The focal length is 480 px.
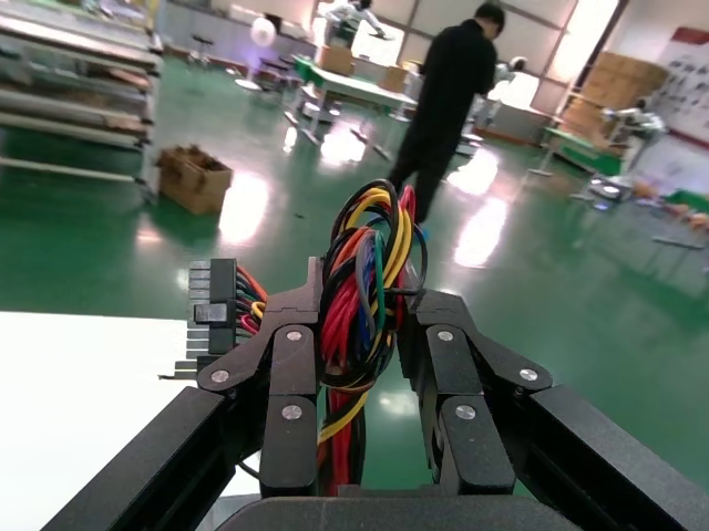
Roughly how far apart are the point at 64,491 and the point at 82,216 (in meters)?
2.182

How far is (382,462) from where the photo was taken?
1804mm

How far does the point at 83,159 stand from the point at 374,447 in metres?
2.554

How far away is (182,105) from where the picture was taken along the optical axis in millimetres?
4509

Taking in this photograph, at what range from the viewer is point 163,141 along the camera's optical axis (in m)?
3.665

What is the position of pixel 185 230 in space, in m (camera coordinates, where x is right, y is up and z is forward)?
(-0.961, 0.197, 2.691)

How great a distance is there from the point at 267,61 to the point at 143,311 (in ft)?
17.147

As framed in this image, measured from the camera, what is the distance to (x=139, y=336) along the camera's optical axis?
936 mm

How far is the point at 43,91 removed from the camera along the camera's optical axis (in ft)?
8.664

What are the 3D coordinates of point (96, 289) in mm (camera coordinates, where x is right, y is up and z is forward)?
(-1131, -105, 2049)

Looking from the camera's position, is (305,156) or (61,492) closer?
(61,492)

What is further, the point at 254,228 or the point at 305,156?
the point at 305,156

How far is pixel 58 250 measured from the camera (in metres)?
2.179

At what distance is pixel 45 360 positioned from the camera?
81.6 cm

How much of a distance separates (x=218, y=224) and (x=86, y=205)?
0.724 metres

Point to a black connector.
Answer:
(213, 315)

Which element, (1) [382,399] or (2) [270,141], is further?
(2) [270,141]

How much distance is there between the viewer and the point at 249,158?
12.988 ft
